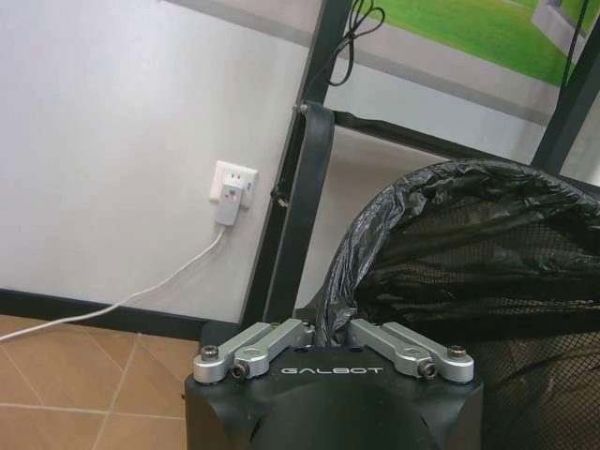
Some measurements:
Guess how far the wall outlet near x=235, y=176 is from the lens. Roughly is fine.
760mm
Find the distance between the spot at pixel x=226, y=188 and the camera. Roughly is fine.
749mm
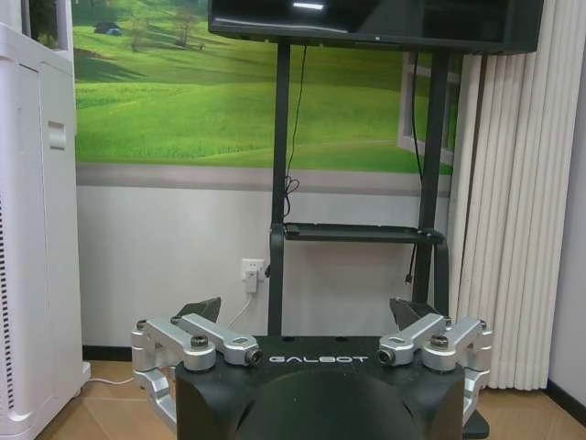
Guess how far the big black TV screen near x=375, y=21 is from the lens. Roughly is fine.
1016mm
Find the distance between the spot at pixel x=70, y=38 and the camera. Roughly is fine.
1231mm
